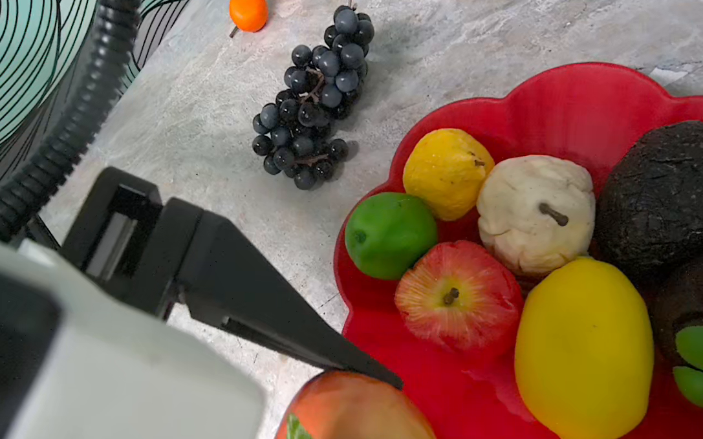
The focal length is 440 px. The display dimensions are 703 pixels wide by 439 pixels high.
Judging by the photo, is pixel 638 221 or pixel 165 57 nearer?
pixel 638 221

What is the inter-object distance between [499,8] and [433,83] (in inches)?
3.26

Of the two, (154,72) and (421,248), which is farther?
(154,72)

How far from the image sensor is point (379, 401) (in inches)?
4.23

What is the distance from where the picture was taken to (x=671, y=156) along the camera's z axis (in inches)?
9.32

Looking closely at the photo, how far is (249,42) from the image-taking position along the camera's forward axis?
51.6 cm

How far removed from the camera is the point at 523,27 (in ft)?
1.262

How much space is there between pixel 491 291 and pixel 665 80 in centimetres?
20.3

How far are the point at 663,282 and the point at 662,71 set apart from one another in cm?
16.3

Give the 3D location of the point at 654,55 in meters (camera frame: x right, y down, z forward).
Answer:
(0.210, -0.106, 0.334)

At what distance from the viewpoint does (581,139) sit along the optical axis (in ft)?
0.980

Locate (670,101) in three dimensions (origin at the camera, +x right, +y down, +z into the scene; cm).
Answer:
(17.5, -6.0, 26.4)

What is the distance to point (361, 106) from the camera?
0.414 metres

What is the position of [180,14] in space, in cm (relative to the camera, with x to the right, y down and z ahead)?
(-24.3, -26.8, 60.3)

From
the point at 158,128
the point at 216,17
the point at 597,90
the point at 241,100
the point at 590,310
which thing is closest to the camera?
the point at 590,310

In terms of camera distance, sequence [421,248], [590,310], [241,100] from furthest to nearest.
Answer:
[241,100] → [421,248] → [590,310]

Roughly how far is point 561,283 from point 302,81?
0.258m

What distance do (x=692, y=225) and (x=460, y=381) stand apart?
5.61 inches

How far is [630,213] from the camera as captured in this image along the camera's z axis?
239mm

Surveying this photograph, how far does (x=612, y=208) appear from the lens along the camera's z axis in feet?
0.807

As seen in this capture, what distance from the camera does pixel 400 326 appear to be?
0.288 meters
